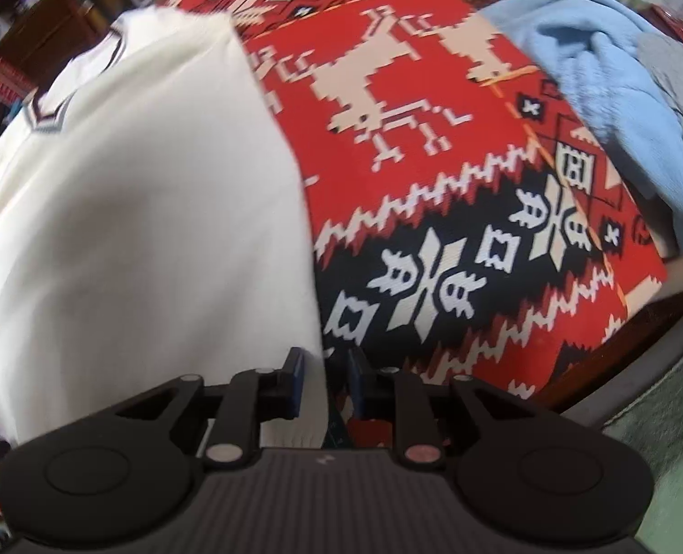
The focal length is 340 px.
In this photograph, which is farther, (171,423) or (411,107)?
(411,107)

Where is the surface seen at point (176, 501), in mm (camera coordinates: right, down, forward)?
(-26, 37, 41)

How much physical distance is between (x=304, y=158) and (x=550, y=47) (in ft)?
0.77

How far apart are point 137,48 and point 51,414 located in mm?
346

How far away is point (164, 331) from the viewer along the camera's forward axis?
0.16m

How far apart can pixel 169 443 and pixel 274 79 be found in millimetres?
240

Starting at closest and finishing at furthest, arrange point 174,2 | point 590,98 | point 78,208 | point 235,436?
point 235,436 → point 590,98 → point 78,208 → point 174,2

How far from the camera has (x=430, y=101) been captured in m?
0.20

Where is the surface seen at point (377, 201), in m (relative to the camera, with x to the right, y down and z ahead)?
(0.020, -0.043, 0.187)

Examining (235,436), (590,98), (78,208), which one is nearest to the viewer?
(235,436)

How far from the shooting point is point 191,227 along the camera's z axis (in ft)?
0.63

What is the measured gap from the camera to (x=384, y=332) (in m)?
0.17

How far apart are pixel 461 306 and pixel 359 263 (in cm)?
6.0

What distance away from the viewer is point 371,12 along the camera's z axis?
8.65 inches

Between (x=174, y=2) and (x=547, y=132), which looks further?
(x=174, y=2)

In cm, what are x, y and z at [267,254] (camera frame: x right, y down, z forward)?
(-4.1, -1.3, 18.5)

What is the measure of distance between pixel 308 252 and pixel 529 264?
0.12m

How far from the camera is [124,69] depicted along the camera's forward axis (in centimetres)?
23.9

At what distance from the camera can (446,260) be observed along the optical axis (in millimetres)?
176

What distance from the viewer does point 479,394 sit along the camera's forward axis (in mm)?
81

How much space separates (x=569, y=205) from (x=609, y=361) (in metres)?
0.10

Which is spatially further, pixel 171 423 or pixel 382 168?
pixel 382 168

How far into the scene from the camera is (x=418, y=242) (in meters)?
0.18
